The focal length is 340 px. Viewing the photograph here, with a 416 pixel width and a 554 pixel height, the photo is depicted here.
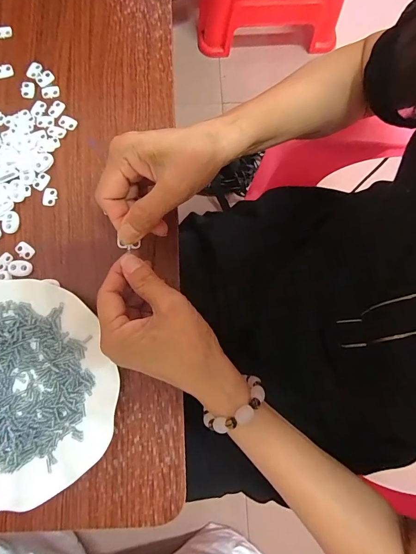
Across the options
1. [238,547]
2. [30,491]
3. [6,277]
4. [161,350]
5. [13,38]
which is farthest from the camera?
[238,547]

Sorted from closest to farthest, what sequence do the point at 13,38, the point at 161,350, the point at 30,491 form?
the point at 161,350 < the point at 30,491 < the point at 13,38

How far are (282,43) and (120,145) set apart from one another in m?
0.996

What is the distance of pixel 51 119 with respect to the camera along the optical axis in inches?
13.80

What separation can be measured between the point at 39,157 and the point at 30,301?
150mm

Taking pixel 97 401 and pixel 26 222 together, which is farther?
pixel 26 222

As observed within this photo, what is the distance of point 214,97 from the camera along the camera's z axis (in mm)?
934

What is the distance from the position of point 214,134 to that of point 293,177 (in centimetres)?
23.9

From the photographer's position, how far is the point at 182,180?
0.805ft

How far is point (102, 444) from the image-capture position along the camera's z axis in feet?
0.940

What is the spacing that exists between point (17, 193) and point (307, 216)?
354mm

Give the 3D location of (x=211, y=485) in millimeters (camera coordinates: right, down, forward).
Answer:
(3, 269, 450)

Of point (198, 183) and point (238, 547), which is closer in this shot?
point (198, 183)

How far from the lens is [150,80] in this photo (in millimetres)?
365

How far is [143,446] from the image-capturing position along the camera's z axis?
1.021 ft

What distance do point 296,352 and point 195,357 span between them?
0.233 m

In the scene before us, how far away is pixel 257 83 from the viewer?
94.3cm

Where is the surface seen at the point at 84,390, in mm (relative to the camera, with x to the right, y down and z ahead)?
(-110, 100, 301)

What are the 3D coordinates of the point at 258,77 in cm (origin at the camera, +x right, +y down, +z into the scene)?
(14.2, -57.0, 94.5)

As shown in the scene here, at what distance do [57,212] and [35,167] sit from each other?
5.2 cm

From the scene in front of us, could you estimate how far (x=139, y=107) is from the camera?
35.8 cm

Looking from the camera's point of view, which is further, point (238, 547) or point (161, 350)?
point (238, 547)

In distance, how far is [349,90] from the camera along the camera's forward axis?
0.330 m
